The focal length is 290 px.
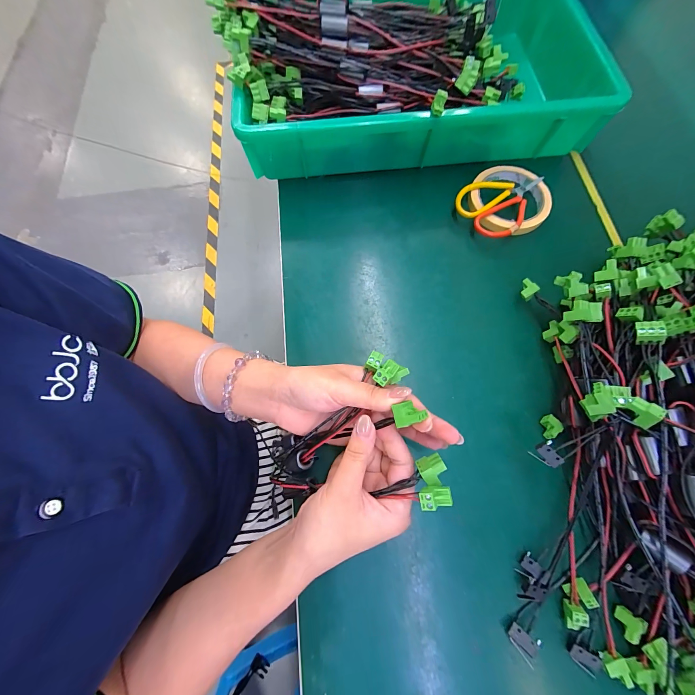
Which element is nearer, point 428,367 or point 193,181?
point 428,367

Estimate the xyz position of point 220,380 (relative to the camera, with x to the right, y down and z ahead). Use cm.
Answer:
(-11.2, 2.9, 25.9)

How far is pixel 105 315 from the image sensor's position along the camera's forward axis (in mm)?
239

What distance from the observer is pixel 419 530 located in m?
0.26

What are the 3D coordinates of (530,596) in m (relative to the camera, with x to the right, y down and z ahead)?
(0.145, 0.198, 0.233)

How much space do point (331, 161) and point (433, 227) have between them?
15.2 centimetres

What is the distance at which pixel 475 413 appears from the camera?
0.29 m

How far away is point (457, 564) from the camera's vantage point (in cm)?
25.0

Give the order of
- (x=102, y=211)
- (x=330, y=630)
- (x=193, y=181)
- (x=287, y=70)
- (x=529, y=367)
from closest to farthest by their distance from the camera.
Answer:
(x=330, y=630)
(x=529, y=367)
(x=287, y=70)
(x=102, y=211)
(x=193, y=181)

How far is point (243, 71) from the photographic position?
12.84 inches

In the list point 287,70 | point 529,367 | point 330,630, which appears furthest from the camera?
point 287,70

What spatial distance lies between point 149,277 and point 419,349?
1.41 metres

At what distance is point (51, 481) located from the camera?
177 millimetres

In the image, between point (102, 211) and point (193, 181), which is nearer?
point (102, 211)

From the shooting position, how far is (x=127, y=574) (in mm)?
207

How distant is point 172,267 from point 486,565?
1.50m

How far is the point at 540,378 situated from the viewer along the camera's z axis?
11.76 inches

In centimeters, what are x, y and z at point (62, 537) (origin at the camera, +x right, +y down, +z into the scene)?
(-17.0, 11.4, 17.6)

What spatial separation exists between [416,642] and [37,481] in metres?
0.29

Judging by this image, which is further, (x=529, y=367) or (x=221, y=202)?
(x=221, y=202)

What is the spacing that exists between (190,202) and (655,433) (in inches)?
72.01

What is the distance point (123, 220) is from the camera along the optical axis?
1401 millimetres

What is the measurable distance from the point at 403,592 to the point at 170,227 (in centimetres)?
168.1
